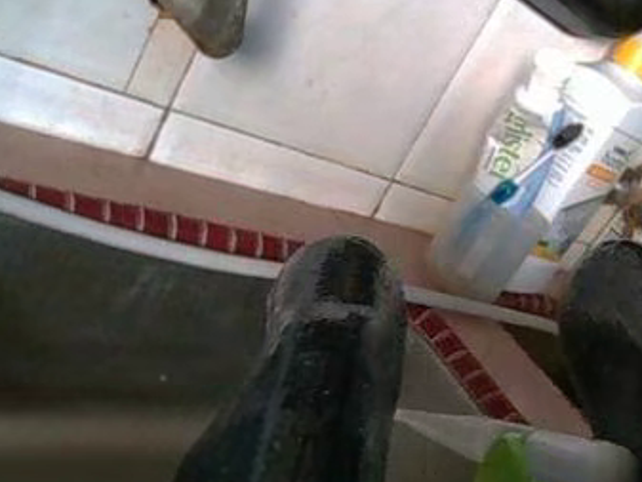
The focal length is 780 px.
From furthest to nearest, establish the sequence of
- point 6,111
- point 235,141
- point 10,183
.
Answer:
1. point 235,141
2. point 6,111
3. point 10,183

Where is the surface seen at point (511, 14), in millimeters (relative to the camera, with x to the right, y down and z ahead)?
(144, -172, 562)

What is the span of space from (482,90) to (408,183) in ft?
0.311

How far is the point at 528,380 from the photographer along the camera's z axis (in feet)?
1.657

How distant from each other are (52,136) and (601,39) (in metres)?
0.415

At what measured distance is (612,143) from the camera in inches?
22.61

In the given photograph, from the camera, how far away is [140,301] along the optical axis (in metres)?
0.447

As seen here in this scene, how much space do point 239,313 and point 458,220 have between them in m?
0.171

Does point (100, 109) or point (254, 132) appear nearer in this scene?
point (100, 109)

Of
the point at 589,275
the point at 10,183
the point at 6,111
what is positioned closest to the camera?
the point at 589,275

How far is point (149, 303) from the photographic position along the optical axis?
0.450 metres

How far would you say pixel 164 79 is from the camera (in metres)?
0.476

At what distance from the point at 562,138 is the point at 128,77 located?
26.9 centimetres

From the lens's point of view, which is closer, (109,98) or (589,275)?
(589,275)

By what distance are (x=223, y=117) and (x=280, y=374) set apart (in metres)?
0.453

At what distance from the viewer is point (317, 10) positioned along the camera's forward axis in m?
0.492

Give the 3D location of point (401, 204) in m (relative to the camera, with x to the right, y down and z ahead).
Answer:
(0.066, -0.030, 0.621)

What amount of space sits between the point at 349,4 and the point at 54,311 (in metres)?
0.258

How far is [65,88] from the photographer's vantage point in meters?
0.453

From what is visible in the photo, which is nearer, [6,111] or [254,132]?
[6,111]

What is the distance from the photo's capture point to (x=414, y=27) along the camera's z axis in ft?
1.747

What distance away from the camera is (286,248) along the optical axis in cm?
49.3

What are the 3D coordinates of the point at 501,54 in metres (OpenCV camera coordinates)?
(0.141, -0.145, 0.581)
